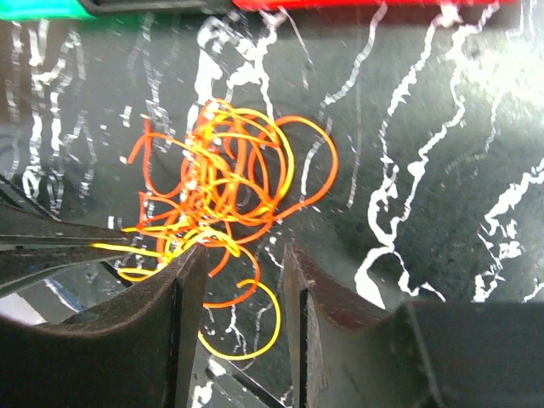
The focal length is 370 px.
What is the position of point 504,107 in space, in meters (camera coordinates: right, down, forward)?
(0.098, -0.041, 0.158)

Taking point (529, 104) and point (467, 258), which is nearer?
point (529, 104)

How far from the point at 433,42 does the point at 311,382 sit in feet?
0.517

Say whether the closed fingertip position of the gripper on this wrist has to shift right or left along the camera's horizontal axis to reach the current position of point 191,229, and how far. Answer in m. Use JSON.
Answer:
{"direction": "left", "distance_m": 0.045}

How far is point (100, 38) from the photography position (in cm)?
28.3

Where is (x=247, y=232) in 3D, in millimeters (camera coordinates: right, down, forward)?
(-16, 18, 237)

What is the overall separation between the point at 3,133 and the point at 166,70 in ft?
0.835

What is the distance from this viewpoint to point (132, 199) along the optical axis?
0.960 feet

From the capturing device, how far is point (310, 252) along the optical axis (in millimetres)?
216

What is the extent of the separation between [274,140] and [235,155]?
1.15 inches

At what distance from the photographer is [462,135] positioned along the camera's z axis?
0.549 feet

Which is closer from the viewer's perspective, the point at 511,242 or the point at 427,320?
the point at 427,320

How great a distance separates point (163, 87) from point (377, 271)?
0.613 ft

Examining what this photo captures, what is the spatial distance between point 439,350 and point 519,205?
0.520ft

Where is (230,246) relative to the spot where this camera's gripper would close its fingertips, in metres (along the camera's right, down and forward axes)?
(-0.015, 0.009, 0.090)

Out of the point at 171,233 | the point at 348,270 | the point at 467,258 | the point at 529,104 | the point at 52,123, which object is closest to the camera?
the point at 529,104

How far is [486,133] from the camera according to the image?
0.162m

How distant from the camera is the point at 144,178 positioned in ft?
0.921

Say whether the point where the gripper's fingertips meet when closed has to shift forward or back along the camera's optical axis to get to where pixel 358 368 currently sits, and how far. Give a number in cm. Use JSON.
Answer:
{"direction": "back", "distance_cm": 9.8}

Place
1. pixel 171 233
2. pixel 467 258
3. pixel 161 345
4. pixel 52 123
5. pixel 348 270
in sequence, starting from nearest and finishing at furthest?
pixel 161 345 → pixel 467 258 → pixel 348 270 → pixel 171 233 → pixel 52 123

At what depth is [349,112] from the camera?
0.192 metres

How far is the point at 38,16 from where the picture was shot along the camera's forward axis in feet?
0.881

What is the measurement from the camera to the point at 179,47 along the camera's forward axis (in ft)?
0.799

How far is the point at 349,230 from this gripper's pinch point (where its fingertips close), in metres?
0.076

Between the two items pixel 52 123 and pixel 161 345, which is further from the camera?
pixel 52 123

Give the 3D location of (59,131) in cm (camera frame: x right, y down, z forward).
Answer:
(-19.6, -6.7, 33.2)

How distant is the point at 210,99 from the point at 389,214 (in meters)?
0.133
